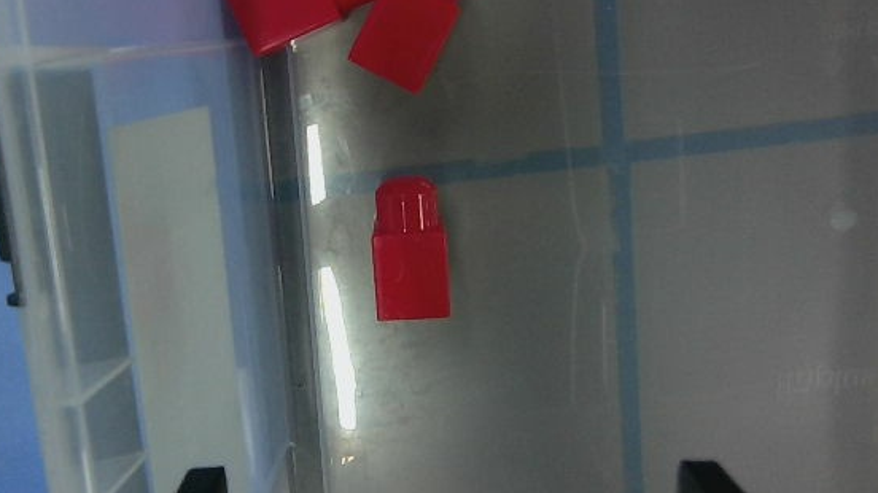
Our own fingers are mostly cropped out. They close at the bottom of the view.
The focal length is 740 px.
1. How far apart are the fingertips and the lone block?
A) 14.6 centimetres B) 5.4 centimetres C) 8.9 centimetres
A
